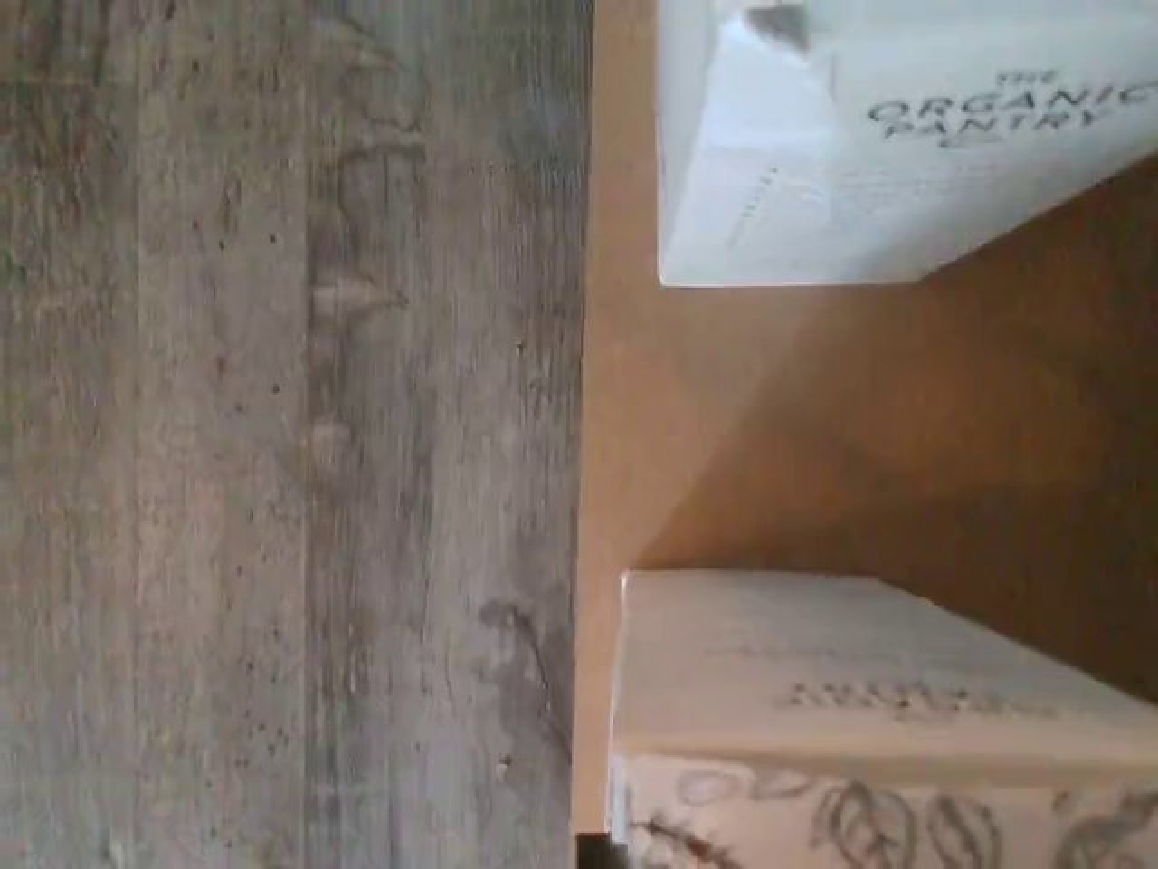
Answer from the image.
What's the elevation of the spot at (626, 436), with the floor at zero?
7.3 cm
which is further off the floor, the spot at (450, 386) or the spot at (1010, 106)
the spot at (1010, 106)
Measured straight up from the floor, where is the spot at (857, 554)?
7.5 cm
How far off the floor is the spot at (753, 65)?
24.6 cm
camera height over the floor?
35.8 cm
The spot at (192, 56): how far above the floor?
0.0 cm
